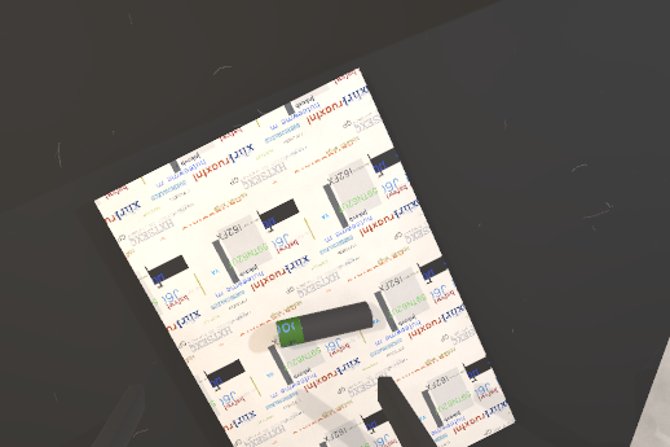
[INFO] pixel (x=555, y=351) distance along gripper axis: 0.103 metres
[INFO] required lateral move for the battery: Right
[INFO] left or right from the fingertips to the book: Right
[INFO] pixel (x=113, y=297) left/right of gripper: Left
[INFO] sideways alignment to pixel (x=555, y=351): Right: 0.180 metres
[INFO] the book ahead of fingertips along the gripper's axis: 0.088 metres
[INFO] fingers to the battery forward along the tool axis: 0.074 metres
